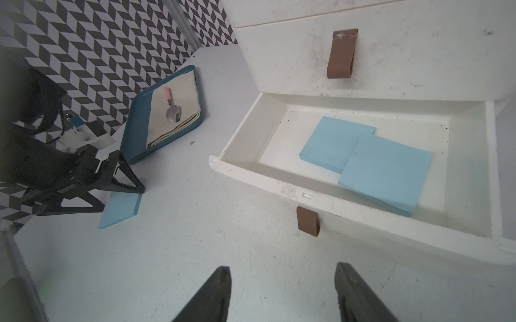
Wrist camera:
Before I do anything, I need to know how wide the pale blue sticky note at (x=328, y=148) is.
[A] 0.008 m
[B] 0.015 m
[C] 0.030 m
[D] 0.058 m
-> D
